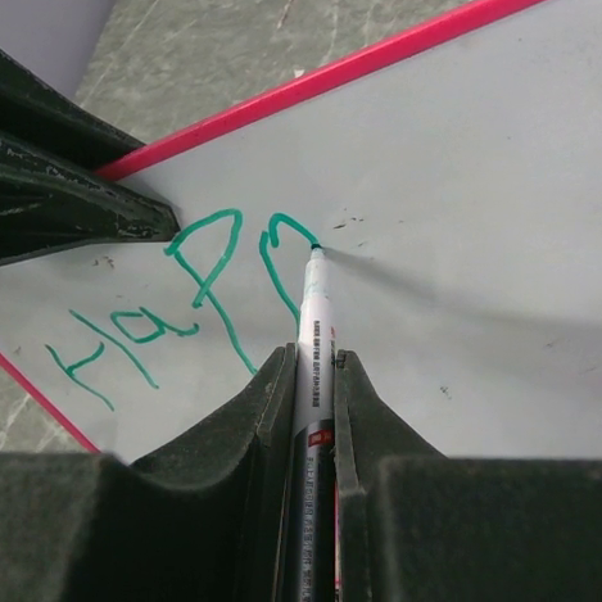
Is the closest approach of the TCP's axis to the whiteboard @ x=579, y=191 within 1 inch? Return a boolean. false
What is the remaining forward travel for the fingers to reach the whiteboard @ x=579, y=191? ~4.2 centimeters
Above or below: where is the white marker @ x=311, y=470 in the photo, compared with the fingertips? below
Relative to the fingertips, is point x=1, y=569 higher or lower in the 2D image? lower
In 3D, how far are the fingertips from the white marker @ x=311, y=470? ~4.8 centimeters
